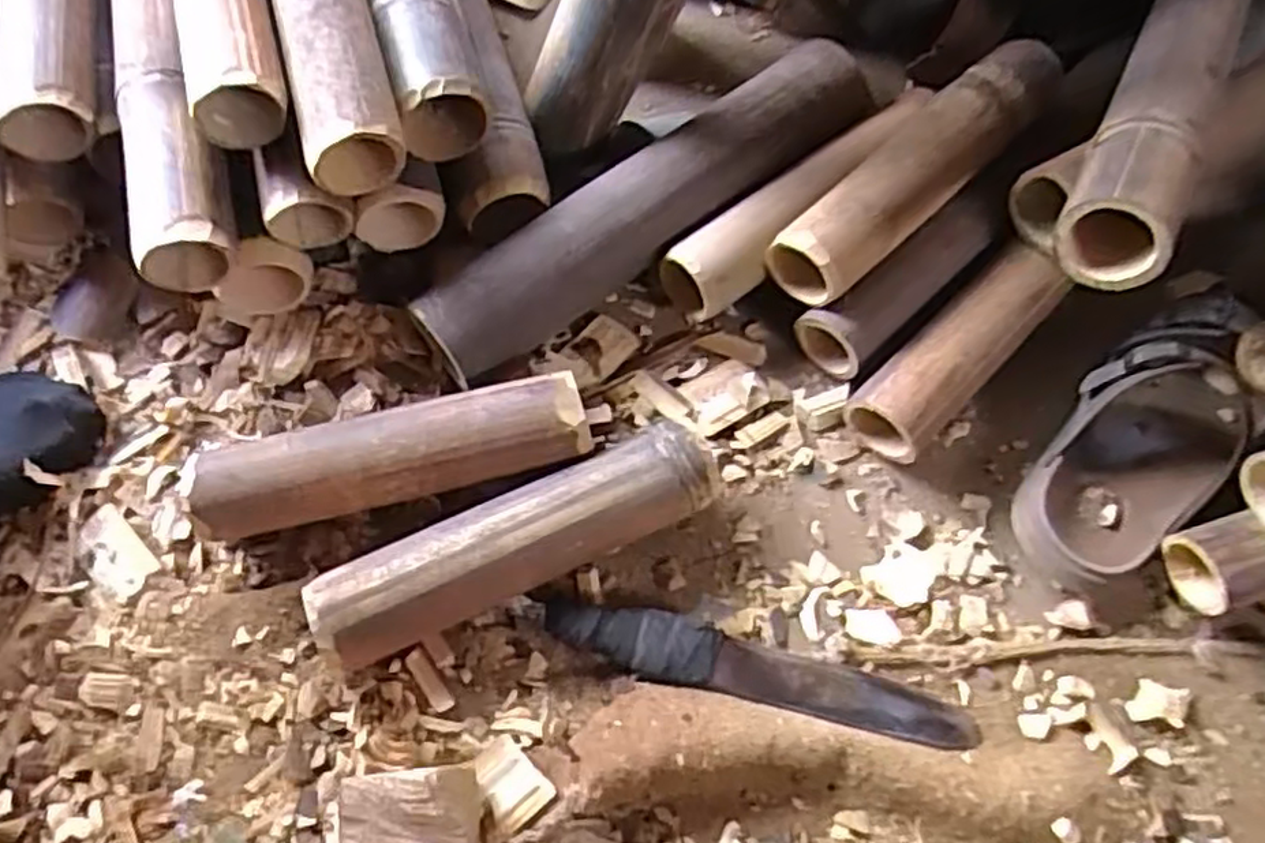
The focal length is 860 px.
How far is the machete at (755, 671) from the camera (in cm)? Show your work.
Edges: (534, 616), (969, 718)
True size ≈ 26.6 cm
Size in the image = √((969 − 534)² + (718 − 616)²) = 447 px
Depth = focal length × true size / size in the image = 860 × 26.6 / 447 = 51.2 cm
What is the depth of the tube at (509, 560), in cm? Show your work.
Edges: (312, 635), (711, 456)
True size ≈ 26.7 cm
Size in the image = √((711 − 312)² + (635 − 456)²) = 437 px
Depth = focal length × true size / size in the image = 860 × 26.7 / 437 = 52.5 cm
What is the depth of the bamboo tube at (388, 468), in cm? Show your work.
Edges: (186, 504), (585, 410)
True size ≈ 25.8 cm
Size in the image = √((585 − 186)² + (504 − 410)²) = 410 px
Depth = focal length × true size / size in the image = 860 × 25.8 / 410 = 54.1 cm
